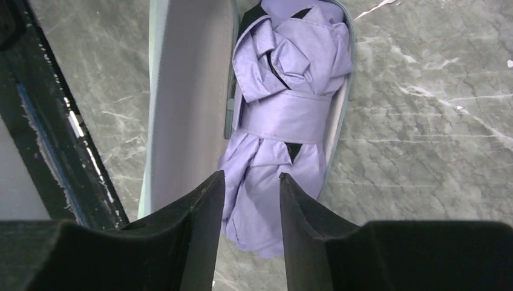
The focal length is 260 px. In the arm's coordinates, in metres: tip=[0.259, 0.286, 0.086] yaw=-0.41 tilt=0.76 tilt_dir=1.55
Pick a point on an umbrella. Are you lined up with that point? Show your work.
Umbrella: pixel (293, 65)
Spot straight below the gripper: (258, 172)
Gap right in the image: about 0.020 m
Gap up in the image: about 0.062 m
Image right, in the arm's axes = (cos(yaw), sin(yaw)) = (cos(-0.41), sin(-0.41)) = (0.917, -0.399)
Image up, in the arm's axes = (-sin(yaw), cos(yaw)) = (0.399, 0.917)
Move = gap right * image right + gap up * image up = 0.020 * (0.917, -0.399) + 0.062 * (0.399, 0.917) = (0.043, 0.049) m
Goal = tip + move = (0.259, 0.286) + (0.043, 0.049) = (0.302, 0.335) m
Distance to move = sqrt(0.043^2 + 0.049^2) = 0.065 m
Lined up (within 0.02 m)? 0.065 >= 0.02, so no
